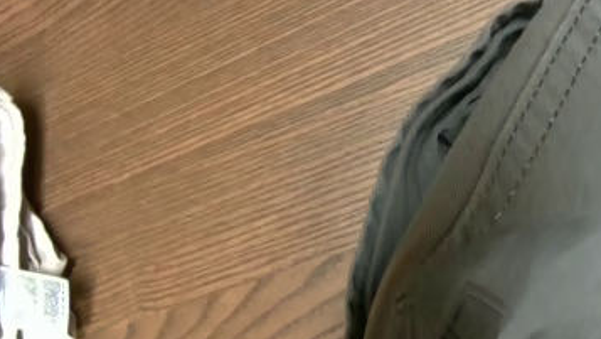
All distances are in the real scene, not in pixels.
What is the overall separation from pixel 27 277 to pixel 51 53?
0.501 ft

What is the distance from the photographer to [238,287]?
1.117ft

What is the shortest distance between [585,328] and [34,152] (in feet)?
1.199

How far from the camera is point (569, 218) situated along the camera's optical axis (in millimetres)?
259

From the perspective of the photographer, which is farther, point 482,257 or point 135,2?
point 135,2

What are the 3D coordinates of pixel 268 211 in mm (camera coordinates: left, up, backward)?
(18, -26, -337)

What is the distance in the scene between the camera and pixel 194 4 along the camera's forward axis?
0.366 m

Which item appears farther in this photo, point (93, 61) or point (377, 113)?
point (93, 61)

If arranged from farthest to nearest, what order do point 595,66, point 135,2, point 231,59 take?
point 135,2 → point 231,59 → point 595,66

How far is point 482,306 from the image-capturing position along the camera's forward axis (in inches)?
10.58

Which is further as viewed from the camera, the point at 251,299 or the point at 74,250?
the point at 74,250

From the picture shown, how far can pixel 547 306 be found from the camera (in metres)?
0.262

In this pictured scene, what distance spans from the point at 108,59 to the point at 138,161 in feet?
0.238

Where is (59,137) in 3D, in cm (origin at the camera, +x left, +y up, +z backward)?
(16.1, 2.1, -39.4)

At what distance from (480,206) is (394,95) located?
85mm

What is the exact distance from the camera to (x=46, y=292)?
354 mm

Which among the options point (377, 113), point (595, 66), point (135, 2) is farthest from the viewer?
point (135, 2)

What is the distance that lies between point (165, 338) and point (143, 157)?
0.116 metres

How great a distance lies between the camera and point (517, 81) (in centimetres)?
26.6

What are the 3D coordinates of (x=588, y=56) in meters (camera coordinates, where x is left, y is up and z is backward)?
(-0.144, 0.057, -0.260)

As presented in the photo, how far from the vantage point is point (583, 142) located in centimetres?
25.9

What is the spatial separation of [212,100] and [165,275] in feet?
0.377

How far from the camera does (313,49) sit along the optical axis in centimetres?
33.5
